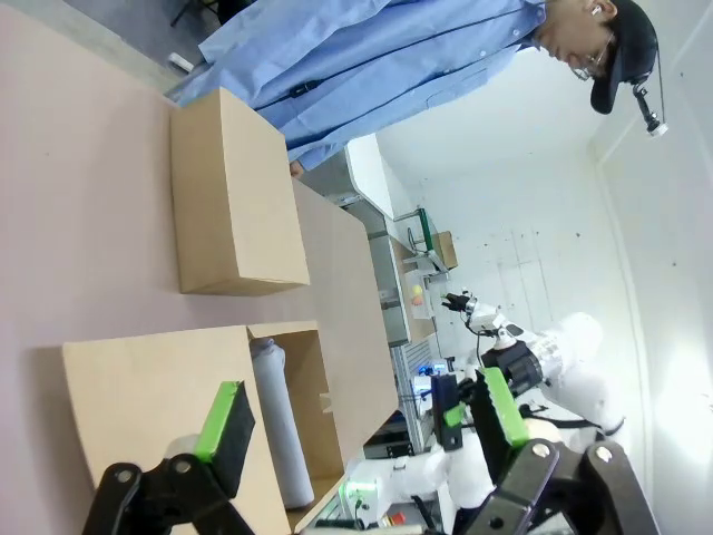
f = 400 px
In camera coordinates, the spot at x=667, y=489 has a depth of 2.44 m.
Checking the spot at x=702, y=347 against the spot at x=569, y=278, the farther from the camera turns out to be the spot at x=569, y=278.
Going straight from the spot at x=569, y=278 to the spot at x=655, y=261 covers 0.86 m.
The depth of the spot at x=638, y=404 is 2.99 m.
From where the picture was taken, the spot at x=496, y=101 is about 2.88 m away.
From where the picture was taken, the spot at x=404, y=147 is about 3.44 m away.
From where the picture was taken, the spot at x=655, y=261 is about 2.75 m away.
